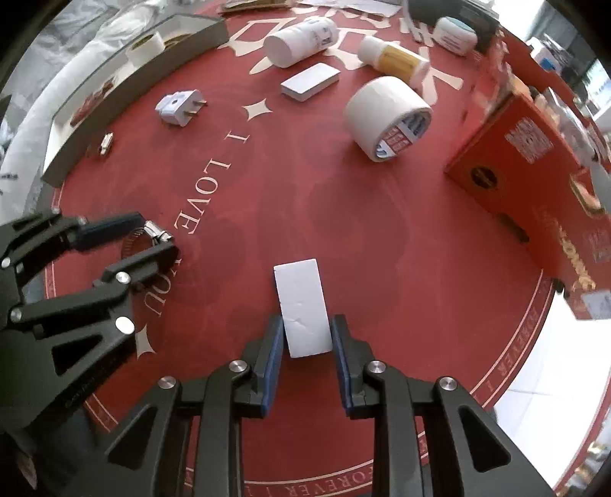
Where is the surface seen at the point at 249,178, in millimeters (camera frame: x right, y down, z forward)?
(-38, -54, 144)

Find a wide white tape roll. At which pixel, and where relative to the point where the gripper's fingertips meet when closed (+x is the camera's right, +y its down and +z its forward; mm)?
[385, 114], offset (39, -113, -29)

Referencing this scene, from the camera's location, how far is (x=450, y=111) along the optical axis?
15.8cm

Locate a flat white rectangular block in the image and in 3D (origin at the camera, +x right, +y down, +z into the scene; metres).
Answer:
(304, 310), at (-0.002, 0.025, 0.119)

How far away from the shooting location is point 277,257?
0.443ft

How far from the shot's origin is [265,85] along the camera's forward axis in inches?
6.35

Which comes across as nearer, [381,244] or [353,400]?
[353,400]

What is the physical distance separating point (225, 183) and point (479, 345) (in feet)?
0.673

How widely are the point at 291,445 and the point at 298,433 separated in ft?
0.038

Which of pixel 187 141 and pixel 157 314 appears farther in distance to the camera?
pixel 187 141

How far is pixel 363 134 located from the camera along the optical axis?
11.7cm

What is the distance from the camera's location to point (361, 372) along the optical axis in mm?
74

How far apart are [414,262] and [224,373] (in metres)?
0.119

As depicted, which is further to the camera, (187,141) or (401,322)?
(187,141)

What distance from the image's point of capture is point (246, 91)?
160mm

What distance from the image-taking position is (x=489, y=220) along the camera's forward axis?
0.455ft

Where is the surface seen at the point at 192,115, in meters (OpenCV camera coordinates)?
(-0.096, -0.122, 0.152)

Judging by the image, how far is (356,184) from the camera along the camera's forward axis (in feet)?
0.468

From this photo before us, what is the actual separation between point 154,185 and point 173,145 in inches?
1.45
